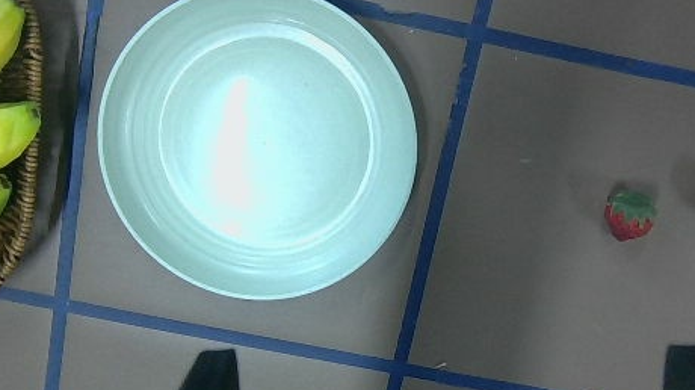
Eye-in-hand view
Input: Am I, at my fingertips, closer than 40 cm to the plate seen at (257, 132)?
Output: yes
